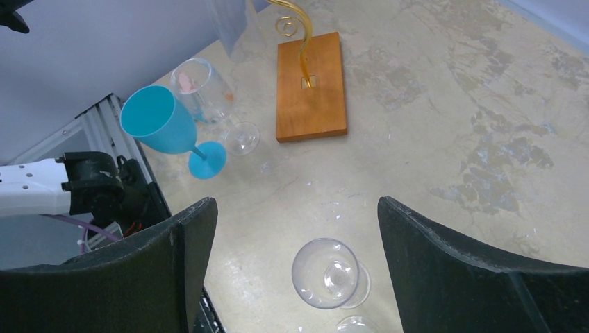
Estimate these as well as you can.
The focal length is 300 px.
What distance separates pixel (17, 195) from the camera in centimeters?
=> 36.0cm
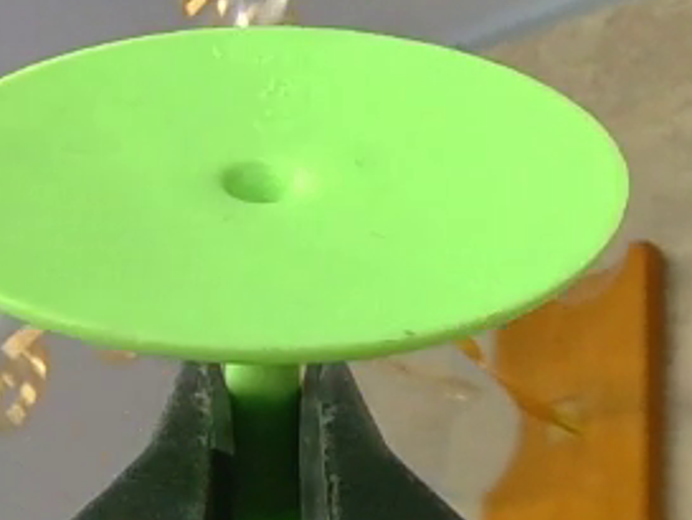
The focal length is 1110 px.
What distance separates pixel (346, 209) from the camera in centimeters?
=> 11.2cm
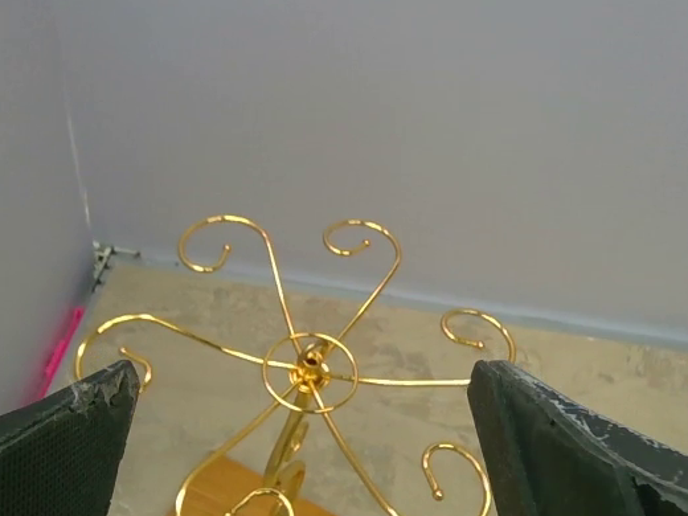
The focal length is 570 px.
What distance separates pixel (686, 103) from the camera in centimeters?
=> 61.4cm
